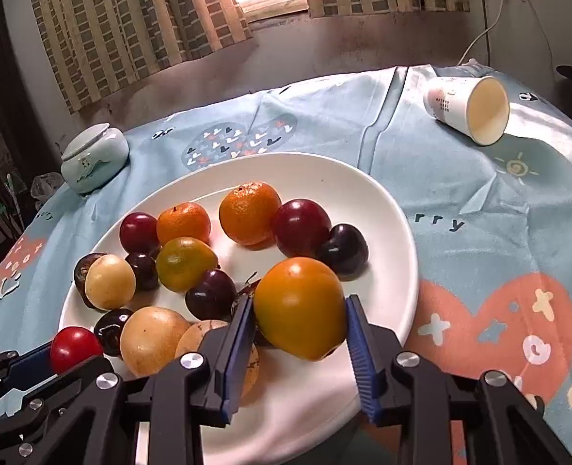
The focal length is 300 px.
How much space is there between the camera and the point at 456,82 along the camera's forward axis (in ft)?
0.783

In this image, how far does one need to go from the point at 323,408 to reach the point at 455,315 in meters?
0.088

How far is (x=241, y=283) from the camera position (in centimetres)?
20.0

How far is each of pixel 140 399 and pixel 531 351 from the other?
175 millimetres

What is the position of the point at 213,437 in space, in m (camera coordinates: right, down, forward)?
(-0.038, 0.103, 0.122)

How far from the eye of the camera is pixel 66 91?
91.7 cm

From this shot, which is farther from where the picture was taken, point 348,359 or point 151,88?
point 151,88

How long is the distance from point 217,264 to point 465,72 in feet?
1.517

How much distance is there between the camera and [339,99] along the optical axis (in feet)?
1.290

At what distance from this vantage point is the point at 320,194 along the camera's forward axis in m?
0.235

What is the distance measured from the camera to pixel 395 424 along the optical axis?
2.49 inches

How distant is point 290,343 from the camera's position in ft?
0.349

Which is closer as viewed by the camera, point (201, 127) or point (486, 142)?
point (486, 142)

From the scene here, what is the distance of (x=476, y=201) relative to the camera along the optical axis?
194mm

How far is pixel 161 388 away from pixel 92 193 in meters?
0.477

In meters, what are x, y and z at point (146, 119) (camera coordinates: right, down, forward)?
(-0.587, -0.467, 1.080)

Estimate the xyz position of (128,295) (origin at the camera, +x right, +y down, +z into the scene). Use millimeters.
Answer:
(-108, 43, 182)

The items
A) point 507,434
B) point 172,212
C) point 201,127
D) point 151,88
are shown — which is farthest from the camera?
point 151,88

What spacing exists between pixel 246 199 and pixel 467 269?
15.3cm

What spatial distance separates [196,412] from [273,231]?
0.140m

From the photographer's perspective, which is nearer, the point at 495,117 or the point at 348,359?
the point at 348,359

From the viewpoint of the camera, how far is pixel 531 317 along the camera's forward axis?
120 millimetres

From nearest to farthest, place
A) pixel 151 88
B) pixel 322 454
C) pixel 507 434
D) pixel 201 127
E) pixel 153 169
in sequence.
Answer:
pixel 507 434, pixel 322 454, pixel 153 169, pixel 201 127, pixel 151 88
